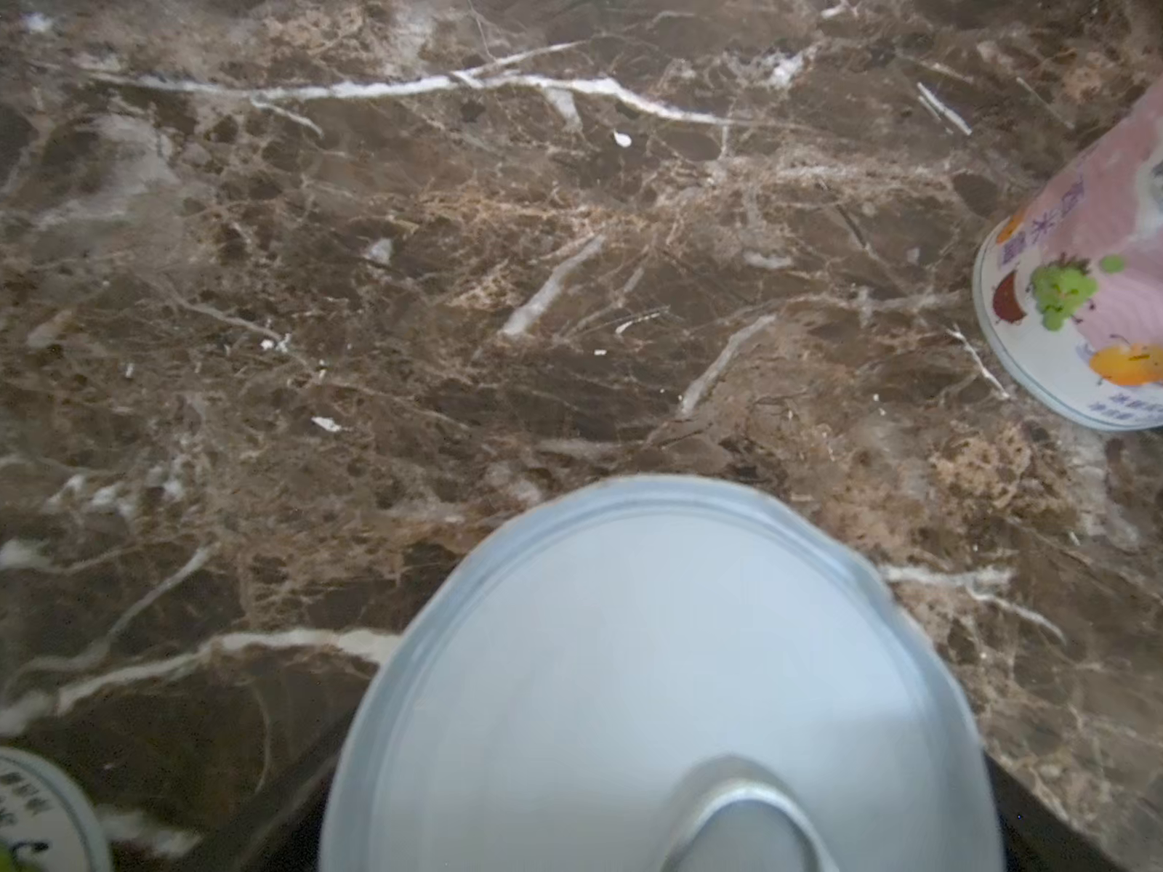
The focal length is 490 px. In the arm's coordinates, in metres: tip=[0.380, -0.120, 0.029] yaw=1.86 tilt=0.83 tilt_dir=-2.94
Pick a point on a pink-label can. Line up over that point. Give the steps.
Pink-label can: pixel (1148, 313)
Where the gripper would land: (637, 717)
Error right in the image ≈ 0.117 m
Error up in the image ≈ 0.077 m
Image right, in the arm's axes = (cos(yaw), sin(yaw)) = (cos(1.86), sin(1.86)) = (-0.285, 0.958)
Image up, in the arm's axes = (-sin(yaw), cos(yaw)) = (-0.958, -0.285)
Move = error right × image right + error up × image up = 0.117 × (-0.285, 0.958) + 0.077 × (-0.958, -0.285) = (-0.107, 0.090) m
Goal = tip + move = (0.380, -0.120) + (-0.107, 0.090) = (0.273, -0.030) m
Length of the move = √((-0.107)² + 0.090²) = 0.140 m
Lined up before the move (within 0.02 m)? 0.140 ≥ 0.02, so no
